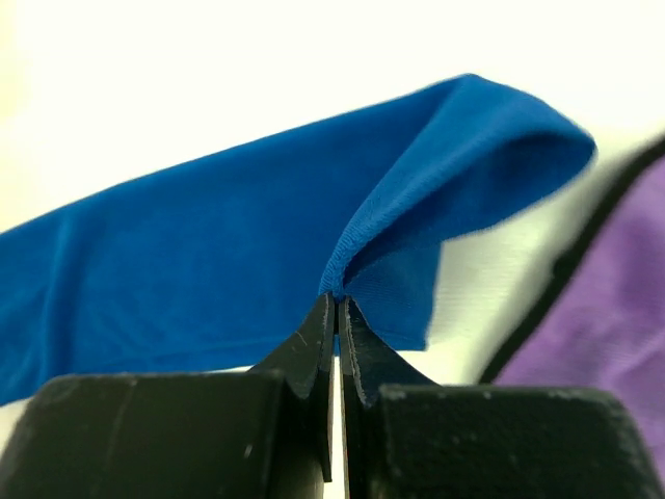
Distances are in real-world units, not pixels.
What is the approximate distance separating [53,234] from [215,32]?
0.687 feet

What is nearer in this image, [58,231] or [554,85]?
[554,85]

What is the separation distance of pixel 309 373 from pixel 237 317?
239mm

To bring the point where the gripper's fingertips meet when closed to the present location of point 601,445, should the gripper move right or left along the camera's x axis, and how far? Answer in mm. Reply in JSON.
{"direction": "right", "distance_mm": 21}

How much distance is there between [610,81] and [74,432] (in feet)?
0.874

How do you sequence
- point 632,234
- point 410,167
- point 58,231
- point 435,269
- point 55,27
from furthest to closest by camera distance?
point 58,231 → point 55,27 → point 435,269 → point 632,234 → point 410,167

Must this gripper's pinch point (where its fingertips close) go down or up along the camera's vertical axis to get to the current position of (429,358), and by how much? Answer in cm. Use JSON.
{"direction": "down", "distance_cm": 5.1}

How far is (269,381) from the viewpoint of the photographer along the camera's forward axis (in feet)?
0.116

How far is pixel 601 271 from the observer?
0.699 feet

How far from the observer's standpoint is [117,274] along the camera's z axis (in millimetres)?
322

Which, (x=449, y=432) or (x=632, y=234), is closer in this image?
(x=449, y=432)

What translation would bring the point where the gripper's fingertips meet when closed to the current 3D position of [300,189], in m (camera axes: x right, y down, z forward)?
(-0.025, -0.062, 0.120)

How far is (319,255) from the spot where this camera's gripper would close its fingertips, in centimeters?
13.0

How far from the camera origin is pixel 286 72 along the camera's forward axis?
256 millimetres

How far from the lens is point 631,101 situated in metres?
0.213

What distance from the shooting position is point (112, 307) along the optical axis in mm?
330

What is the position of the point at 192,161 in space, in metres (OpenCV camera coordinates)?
(-0.104, -0.066, 0.285)

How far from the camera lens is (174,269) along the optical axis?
30.8 centimetres

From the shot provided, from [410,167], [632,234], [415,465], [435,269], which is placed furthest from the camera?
[435,269]

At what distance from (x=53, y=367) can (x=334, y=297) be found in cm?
33.5

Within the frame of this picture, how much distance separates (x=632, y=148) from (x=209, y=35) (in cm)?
26.1

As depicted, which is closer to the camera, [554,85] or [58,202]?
[554,85]

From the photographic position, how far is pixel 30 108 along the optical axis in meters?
0.313

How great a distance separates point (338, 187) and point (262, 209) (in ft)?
0.182

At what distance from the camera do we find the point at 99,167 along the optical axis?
31.0 centimetres

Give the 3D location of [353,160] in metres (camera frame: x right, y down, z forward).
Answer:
(0.008, -0.060, 0.257)

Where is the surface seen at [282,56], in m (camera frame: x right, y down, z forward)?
(-0.037, -0.125, 0.255)
